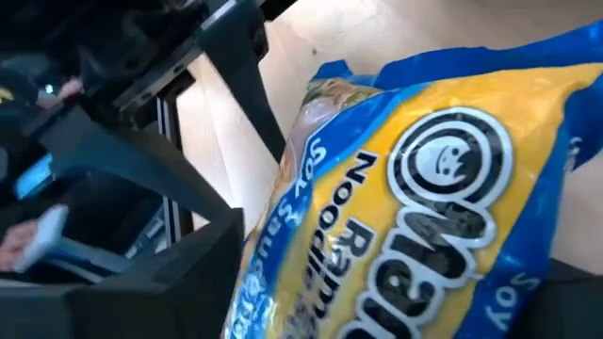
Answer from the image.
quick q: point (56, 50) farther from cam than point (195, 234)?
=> yes
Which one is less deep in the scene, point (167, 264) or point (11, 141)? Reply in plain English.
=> Between point (167, 264) and point (11, 141), the one that comes first in depth is point (167, 264).
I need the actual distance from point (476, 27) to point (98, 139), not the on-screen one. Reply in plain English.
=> The distance from point (476, 27) to point (98, 139) is 15.2 centimeters.
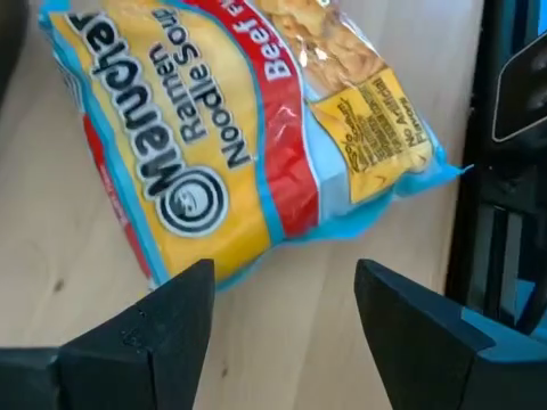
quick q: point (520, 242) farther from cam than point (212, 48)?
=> yes
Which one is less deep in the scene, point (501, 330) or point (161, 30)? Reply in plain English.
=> Between point (501, 330) and point (161, 30), the one that comes first in depth is point (501, 330).
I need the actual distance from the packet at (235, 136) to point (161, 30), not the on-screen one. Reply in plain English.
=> The distance from the packet at (235, 136) to point (161, 30) is 4.9 centimeters.
